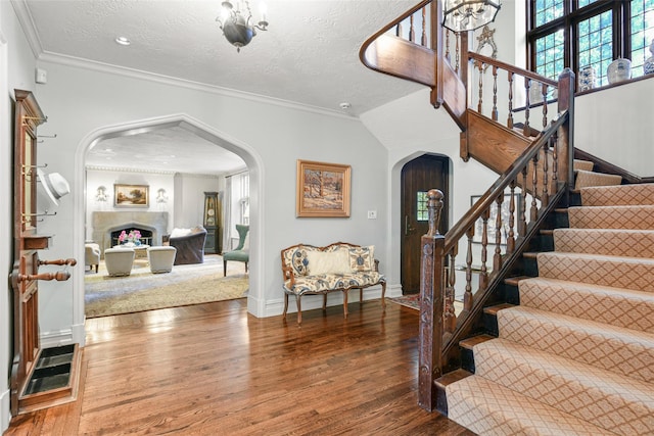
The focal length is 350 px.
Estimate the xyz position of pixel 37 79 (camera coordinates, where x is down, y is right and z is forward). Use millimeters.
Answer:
(-1260, -2627, 3148)

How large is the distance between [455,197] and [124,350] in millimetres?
4440

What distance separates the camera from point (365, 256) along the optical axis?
15.7 feet

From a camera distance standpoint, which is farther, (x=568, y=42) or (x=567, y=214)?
(x=568, y=42)

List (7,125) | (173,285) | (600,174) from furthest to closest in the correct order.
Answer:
(173,285) > (600,174) > (7,125)

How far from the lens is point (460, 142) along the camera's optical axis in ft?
13.3

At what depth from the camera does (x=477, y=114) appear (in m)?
3.87

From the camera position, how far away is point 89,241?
9797mm

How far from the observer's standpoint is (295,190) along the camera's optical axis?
4.59 m

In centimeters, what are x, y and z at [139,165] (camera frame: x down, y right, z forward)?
(-148, -532, 985)

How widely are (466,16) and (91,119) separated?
11.4 feet

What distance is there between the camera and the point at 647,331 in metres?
1.87

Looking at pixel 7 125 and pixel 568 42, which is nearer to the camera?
pixel 7 125

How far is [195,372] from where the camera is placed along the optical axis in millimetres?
2766

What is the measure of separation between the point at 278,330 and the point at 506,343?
2.36 metres

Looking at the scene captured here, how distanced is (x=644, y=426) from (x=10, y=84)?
3881 millimetres

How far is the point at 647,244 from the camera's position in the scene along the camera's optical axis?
7.63 ft

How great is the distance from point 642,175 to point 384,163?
299cm

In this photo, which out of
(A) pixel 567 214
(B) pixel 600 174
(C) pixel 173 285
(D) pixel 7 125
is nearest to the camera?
(D) pixel 7 125

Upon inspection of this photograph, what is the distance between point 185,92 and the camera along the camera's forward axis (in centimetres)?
388

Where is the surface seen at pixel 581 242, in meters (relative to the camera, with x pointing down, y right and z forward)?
(0.18, 1.92, 2.61)

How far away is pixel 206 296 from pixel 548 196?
4591mm

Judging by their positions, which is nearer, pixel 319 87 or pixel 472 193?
pixel 319 87
